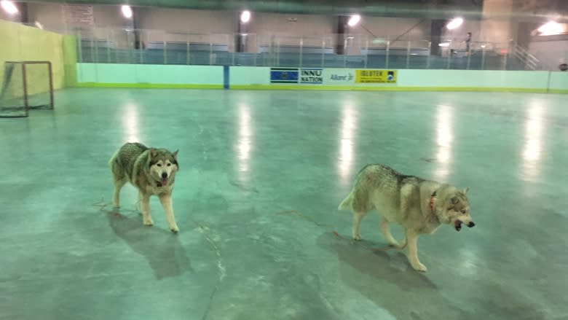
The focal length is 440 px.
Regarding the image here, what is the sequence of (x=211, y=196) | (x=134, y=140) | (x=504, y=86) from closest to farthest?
(x=211, y=196), (x=134, y=140), (x=504, y=86)

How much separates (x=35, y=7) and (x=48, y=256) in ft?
99.0

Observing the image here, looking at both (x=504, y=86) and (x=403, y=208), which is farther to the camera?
(x=504, y=86)

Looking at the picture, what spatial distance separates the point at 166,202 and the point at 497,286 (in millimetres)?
3106

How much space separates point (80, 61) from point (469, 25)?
26705 millimetres

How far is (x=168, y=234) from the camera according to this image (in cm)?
453

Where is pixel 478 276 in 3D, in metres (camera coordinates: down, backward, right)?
(1.00, -3.80, 1.67)

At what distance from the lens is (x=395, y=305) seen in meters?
3.29

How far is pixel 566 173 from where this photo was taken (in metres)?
7.49

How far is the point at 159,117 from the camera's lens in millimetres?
12852

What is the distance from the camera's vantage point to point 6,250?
407 centimetres

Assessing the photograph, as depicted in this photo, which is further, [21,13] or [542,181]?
[21,13]

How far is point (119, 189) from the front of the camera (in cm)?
521

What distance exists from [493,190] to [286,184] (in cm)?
297

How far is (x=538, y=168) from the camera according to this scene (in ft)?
25.3

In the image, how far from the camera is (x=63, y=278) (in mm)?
3578

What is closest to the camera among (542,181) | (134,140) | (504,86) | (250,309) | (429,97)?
(250,309)

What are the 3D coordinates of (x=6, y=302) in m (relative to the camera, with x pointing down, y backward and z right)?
(1.03, -3.20, -2.01)

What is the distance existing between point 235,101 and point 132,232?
1413 centimetres

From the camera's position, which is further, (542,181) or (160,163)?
(542,181)

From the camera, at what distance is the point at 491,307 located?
3.31m

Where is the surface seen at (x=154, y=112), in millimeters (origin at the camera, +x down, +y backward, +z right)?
(-1496, -14008, -4085)

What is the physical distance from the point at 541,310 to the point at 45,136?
9.73 metres
